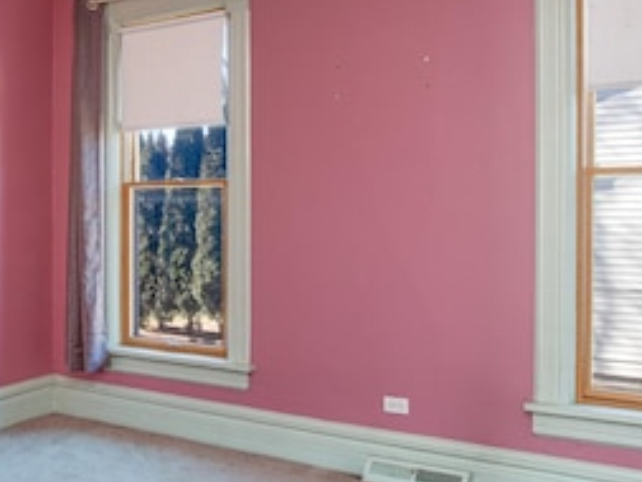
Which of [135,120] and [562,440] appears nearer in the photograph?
[562,440]

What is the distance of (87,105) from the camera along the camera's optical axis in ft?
15.0

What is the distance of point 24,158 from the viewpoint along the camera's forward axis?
182 inches

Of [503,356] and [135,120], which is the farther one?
[135,120]

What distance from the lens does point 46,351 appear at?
481 centimetres

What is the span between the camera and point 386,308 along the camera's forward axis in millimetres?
3884

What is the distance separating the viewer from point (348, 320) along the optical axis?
398 cm

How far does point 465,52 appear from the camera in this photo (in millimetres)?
3674

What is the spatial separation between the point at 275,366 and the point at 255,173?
3.33 feet

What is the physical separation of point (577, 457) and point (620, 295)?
0.70 metres

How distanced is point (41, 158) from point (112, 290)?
942 mm

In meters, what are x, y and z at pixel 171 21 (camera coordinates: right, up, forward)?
(-0.87, 1.26, 4.45)

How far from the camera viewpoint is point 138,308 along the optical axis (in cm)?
475

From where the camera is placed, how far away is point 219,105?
14.1 ft

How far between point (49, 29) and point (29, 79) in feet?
1.27

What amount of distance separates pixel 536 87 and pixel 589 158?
0.37 meters

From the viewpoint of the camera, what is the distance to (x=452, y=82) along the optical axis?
146 inches

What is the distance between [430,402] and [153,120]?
7.16 feet

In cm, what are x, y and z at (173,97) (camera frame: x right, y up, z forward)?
(-85, 82, 445)

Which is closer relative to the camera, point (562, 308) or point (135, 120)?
point (562, 308)

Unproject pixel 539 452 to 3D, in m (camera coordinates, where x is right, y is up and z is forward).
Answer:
(0.91, -0.90, 3.57)
